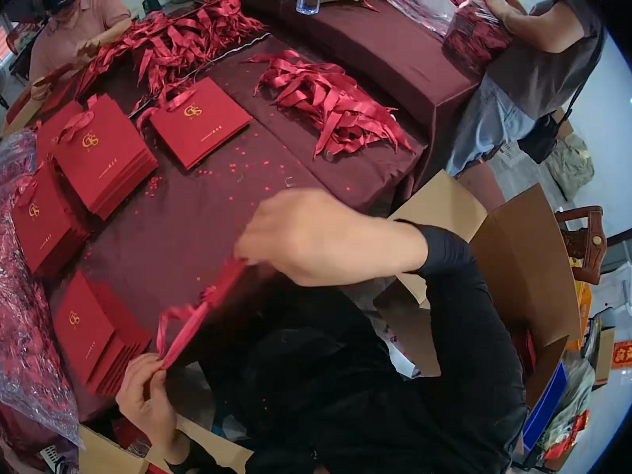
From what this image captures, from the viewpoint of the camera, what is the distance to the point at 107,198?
275mm

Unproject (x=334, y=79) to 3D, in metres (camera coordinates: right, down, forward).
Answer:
(0.041, -0.303, 0.394)

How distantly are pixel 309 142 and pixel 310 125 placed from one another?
4.3cm

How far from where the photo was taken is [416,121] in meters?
0.464

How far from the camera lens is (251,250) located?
184mm

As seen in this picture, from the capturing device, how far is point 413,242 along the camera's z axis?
0.216 meters

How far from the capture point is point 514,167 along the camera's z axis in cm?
145.3

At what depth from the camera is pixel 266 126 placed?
15.50 inches

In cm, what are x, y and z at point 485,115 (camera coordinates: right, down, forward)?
(54.2, -37.6, 55.1)

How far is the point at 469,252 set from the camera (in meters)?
0.289

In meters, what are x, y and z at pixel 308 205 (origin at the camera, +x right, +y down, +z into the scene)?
(-0.005, -0.024, 0.180)

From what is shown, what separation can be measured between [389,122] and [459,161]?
1.834ft

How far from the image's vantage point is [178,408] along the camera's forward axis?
2.570ft

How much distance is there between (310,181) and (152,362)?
0.334 m

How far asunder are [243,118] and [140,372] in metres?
0.406

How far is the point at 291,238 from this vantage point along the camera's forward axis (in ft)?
0.557
